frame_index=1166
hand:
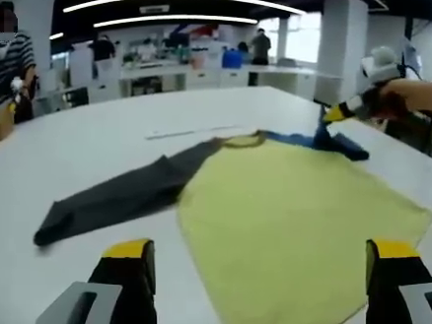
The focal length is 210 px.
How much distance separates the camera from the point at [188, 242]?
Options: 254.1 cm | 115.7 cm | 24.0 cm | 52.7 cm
24.0 cm

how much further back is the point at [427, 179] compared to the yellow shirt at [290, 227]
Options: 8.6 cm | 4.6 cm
4.6 cm

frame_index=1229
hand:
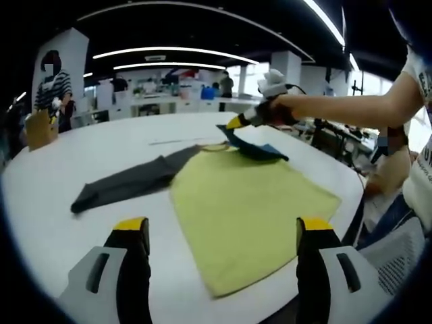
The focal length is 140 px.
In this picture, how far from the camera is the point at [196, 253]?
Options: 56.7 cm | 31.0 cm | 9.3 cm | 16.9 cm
16.9 cm

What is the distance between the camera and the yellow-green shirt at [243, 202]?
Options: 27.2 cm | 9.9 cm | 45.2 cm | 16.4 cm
27.2 cm

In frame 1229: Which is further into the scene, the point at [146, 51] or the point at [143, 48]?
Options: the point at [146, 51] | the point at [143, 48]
the point at [146, 51]

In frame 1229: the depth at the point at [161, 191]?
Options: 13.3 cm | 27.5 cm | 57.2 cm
27.5 cm

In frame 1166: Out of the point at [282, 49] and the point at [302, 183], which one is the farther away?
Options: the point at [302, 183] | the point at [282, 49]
the point at [282, 49]

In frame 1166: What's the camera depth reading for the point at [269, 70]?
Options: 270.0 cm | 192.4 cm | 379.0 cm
270.0 cm

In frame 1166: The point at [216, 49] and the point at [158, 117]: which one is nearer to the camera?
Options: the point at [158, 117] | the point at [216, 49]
the point at [158, 117]

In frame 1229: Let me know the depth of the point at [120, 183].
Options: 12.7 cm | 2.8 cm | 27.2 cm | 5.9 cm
27.2 cm

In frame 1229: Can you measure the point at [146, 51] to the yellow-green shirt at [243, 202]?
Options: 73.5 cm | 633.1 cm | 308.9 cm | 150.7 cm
633.1 cm

